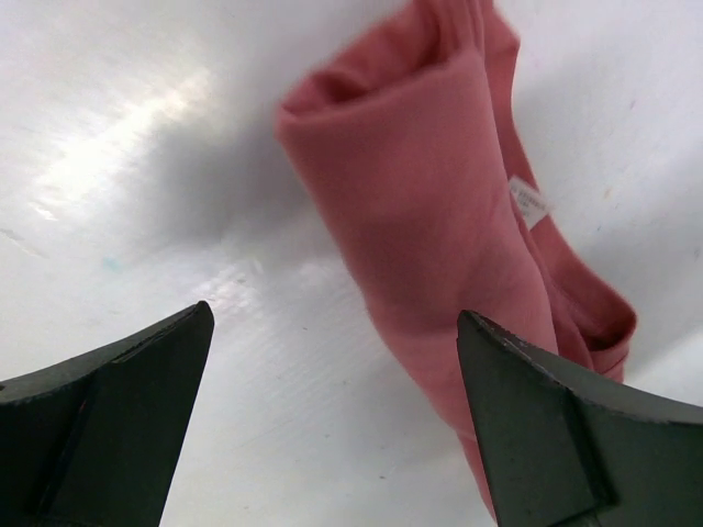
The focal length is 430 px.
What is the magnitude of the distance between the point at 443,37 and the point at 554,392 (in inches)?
4.82

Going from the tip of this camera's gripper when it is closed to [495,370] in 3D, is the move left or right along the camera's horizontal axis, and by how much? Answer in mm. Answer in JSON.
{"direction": "right", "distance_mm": 43}

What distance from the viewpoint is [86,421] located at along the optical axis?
0.262 ft

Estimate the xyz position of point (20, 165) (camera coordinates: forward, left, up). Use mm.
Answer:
(156, 121, 37)

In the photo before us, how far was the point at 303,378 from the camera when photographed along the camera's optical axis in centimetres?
21.8

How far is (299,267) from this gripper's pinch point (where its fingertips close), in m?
0.051

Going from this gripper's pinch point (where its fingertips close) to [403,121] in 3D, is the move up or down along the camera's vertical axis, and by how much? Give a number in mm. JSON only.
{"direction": "up", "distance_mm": 62}

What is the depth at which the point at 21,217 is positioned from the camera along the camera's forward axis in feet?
0.533

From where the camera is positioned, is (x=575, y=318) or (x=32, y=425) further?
(x=575, y=318)

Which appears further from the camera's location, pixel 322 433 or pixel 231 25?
pixel 322 433

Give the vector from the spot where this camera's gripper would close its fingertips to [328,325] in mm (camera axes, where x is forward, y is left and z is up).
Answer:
(60, 4, -11)

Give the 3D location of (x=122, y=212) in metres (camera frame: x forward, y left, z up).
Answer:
(0.169, 0.090, 0.021)

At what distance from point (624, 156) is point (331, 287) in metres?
0.157

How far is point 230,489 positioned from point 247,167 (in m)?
0.178

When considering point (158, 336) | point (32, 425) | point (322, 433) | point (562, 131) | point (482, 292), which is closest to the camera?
point (32, 425)

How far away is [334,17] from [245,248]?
98 mm

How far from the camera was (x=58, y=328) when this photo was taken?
0.182 m

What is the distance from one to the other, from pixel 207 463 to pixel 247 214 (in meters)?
0.139

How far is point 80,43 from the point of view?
14.6 cm

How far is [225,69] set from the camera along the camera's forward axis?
15.8cm

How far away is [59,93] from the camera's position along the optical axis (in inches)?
5.90

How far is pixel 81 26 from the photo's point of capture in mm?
144

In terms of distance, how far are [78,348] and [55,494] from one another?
0.133m

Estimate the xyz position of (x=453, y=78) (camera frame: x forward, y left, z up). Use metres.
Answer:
(0.131, -0.032, 0.058)

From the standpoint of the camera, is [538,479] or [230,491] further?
[230,491]

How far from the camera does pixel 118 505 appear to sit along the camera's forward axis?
0.301 feet

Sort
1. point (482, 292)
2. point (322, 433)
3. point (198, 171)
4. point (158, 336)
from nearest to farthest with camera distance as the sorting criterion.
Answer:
point (158, 336), point (482, 292), point (198, 171), point (322, 433)
